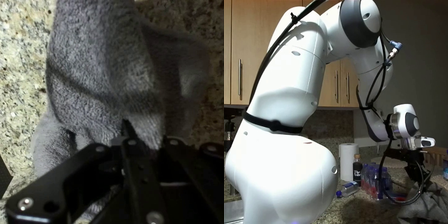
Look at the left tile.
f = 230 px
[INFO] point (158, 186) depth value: 0.088m
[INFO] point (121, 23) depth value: 0.147m
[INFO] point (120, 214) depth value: 0.081m
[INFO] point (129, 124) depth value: 0.155m
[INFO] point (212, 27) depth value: 0.315m
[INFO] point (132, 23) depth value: 0.147m
